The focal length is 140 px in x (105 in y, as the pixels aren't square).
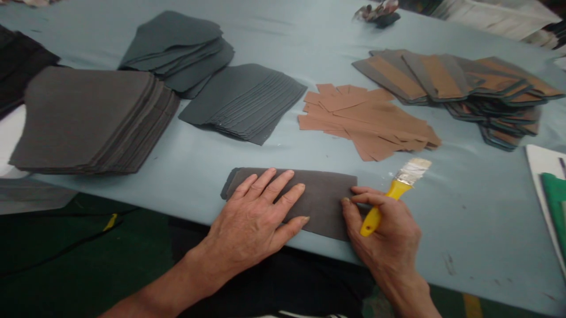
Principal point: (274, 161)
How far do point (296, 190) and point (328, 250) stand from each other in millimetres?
124

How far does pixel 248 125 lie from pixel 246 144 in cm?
4.5

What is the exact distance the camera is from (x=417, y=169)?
0.197 m

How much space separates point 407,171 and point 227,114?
1.002 ft

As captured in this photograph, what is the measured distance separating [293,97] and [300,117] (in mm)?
65

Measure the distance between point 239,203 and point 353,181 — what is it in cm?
20.0

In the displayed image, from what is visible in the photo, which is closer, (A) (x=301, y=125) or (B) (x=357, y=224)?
(B) (x=357, y=224)

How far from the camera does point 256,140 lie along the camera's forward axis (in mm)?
258

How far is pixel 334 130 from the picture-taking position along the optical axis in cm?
29.4

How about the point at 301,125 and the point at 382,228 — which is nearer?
the point at 382,228

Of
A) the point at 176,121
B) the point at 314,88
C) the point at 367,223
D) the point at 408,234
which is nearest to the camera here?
the point at 408,234

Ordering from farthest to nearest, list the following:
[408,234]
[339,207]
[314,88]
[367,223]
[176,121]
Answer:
[314,88], [176,121], [339,207], [367,223], [408,234]

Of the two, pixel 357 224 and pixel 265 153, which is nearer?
pixel 357 224

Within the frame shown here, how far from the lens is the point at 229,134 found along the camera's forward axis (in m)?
0.248

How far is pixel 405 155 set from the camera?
0.286 meters

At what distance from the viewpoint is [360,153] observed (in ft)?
0.923

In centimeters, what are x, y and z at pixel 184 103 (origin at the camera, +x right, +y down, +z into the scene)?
(-18.0, -15.4, 28.1)

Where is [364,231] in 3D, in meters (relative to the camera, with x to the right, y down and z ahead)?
(0.119, 0.123, 0.185)

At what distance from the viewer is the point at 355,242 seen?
188mm

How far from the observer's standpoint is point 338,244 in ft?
0.681

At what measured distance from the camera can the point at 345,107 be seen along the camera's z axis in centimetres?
32.6

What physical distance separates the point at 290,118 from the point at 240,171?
0.179 metres

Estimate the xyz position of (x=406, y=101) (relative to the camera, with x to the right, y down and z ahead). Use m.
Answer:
(0.338, -0.204, 0.359)
